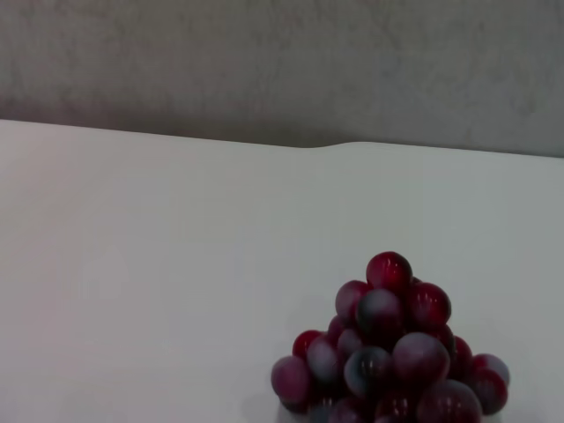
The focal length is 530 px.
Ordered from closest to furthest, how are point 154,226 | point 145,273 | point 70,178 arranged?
point 145,273 → point 154,226 → point 70,178

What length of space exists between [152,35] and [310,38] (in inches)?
5.61

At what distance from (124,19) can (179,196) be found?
0.18 metres

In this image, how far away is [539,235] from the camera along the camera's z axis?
37.4 cm

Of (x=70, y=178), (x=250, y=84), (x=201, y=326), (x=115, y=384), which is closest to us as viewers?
(x=115, y=384)

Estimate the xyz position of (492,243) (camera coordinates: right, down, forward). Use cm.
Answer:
(13.9, 2.1, 36.5)

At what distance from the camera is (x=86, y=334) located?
29.2 cm

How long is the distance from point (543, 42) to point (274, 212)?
0.24m

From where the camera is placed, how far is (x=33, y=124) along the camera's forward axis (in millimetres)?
519

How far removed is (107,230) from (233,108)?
18.2cm

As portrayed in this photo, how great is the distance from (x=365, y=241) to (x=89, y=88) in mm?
320

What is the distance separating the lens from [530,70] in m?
0.42

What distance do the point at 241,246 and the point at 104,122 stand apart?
0.852 feet

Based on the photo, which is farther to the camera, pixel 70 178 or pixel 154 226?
pixel 70 178

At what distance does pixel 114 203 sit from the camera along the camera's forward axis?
40.4 centimetres

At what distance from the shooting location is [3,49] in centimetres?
51.7

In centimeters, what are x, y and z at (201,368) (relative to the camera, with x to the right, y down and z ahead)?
(-4.4, 8.0, 27.3)

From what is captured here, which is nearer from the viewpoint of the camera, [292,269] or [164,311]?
[164,311]

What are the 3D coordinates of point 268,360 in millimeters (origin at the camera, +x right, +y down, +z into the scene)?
(-10, 77, 277)

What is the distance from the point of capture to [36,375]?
0.27m

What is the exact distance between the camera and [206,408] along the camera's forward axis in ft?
0.83

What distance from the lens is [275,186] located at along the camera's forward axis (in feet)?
1.40

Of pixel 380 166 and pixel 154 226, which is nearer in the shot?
pixel 154 226
